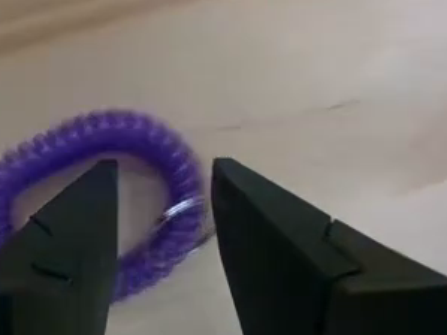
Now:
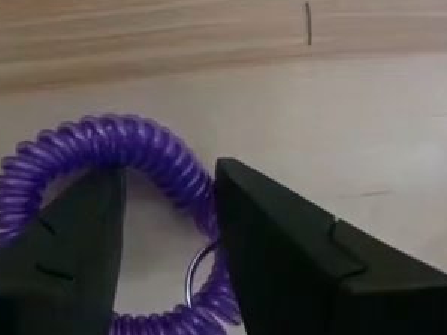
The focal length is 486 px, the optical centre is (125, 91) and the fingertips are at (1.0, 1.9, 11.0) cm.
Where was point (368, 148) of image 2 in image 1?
[327, 61]
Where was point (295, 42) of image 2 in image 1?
out of view
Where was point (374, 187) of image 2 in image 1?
[338, 100]
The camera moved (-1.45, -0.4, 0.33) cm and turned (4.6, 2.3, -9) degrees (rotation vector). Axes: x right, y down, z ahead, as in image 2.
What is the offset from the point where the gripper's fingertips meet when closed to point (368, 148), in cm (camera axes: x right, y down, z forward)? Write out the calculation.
In image 1: (327, 61)
Lens distortion: small
With the camera's turn undone = (327, 61) rotated by (-4.6, -2.3, 9) degrees = (304, 130)
Disparity in x = 304 - 368 = -64 px
Pixels from centre = 304 - 125 = 179 px
Depth = (focal length · move right - pixels from centre · move ahead) / disparity = (486 · (-1.45) - 179 · 0.33) / (-64) = (-704.7 - 59.07) / (-64) = -763.77 / (-64) = 11.9 cm
Right of the camera = (x - centre x) · depth / focal length = (368 - 125) · 11.9 / 486 = 6.0 cm
Down from the camera = (y - centre y) · depth / focal length = (148 - 91) · 11.9 / 486 = 1.4 cm
Offset = (right, down, depth) - fingertips = (6.0, 1.4, 11.9) - (1.0, 1.9, 11.0) = (5.0, -0.5, 0.9) cm
Would closing now pinch that exact spot? maybe
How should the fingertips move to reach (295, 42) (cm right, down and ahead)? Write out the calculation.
In image 1: out of view, so can't triangulate
Estimated depth ≈ 11.0 cm
Right of the camera = (x - centre x) · depth / focal length = (295 - 125) · 11.0 / 486 = 3.8 cm
Down from the camera = (y - centre y) · depth / focal length = (42 - 91) · 11.0 / 486 = -1.1 cm
Offset = (right, down, depth) - fingertips = (3.8, -1.1, 11.0) - (1.0, 1.9, 11.0) = (2.8, -3.0, 0.0) cm
Would closing now pinch that exact spot? no
